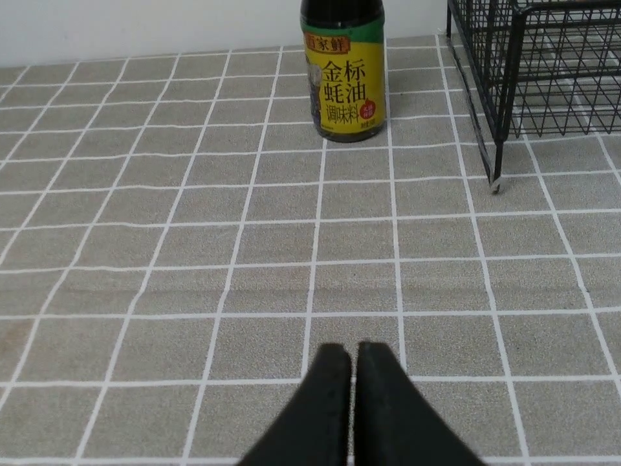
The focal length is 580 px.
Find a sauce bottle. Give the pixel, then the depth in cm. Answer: 344,85, 40.6cm
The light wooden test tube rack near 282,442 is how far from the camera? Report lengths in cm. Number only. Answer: Light wooden test tube rack not found.
